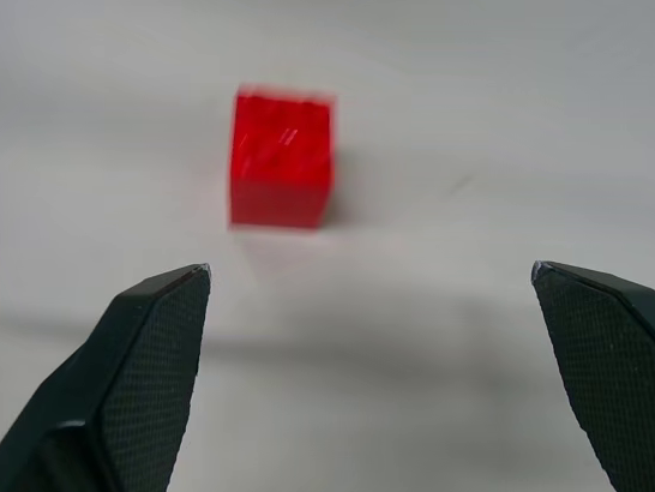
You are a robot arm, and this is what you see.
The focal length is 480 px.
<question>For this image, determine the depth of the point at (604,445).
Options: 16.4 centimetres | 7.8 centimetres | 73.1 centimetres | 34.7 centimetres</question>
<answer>7.8 centimetres</answer>
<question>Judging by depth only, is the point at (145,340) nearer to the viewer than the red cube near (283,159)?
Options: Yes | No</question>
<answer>Yes</answer>
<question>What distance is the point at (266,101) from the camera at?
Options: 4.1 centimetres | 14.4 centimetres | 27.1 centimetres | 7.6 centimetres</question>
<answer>14.4 centimetres</answer>
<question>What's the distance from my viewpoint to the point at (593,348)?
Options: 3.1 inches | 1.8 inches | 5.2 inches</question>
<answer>3.1 inches</answer>
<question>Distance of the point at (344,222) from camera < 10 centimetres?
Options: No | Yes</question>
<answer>No</answer>
